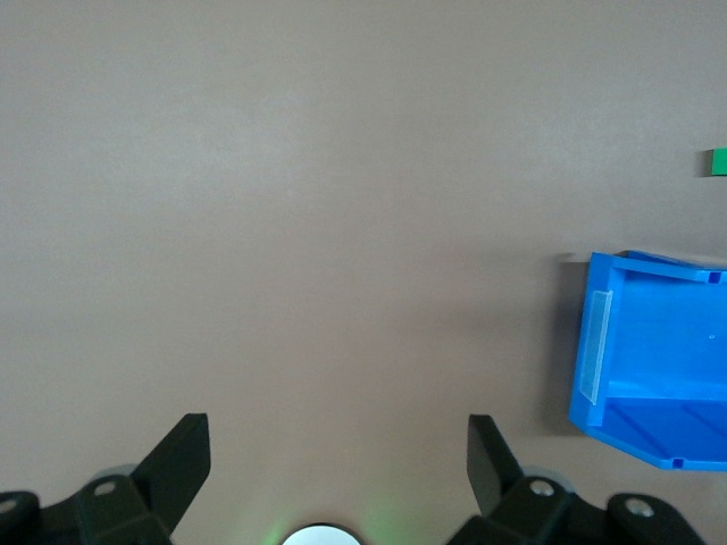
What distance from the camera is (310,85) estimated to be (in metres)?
0.579

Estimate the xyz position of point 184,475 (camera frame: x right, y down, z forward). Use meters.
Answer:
(-0.055, 0.059, 0.131)

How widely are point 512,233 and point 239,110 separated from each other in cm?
40.8

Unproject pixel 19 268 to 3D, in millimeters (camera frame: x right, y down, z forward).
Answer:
(-506, -13, 636)

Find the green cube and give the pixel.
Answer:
[716,161]

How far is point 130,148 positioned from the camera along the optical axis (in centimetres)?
60.0

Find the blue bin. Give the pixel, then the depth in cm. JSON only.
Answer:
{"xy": [648, 351], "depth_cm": 63.4}

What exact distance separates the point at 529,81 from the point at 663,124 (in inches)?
7.42

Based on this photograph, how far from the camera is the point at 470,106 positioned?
57.9 cm

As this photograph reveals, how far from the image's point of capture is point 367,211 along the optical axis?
60.9 centimetres

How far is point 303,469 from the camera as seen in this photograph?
68.6cm

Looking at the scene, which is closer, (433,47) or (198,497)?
(433,47)

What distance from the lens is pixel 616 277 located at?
21.77 inches

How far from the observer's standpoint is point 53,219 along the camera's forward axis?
2.037ft

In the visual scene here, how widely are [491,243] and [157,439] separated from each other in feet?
1.931

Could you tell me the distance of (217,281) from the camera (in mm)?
632

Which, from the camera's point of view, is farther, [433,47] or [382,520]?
[382,520]

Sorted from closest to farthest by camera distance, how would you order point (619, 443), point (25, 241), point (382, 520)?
1. point (619, 443)
2. point (25, 241)
3. point (382, 520)

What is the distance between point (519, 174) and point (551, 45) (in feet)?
0.542
